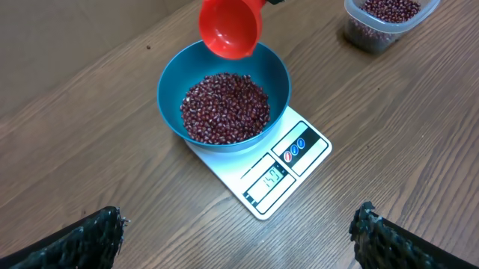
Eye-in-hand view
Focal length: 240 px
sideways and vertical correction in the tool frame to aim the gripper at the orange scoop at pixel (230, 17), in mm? Move 10 millimeters to the left and 72 millimeters up.
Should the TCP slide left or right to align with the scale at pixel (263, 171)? Hmm, right.
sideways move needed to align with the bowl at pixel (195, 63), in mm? Best guess: 65 millimeters to the left.
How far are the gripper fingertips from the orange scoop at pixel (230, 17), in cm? Roughly 20.6 centimeters.
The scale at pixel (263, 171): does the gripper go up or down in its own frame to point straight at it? In gripper coordinates, pointing straight at the scale at pixel (263, 171) requires the gripper to move down.
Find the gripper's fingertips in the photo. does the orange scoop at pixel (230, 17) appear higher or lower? The orange scoop at pixel (230, 17) is higher in the photo.
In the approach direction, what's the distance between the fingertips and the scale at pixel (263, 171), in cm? Estimated 20.9 centimeters.
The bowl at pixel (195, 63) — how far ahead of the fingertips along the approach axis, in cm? About 29.2 centimeters along the axis.
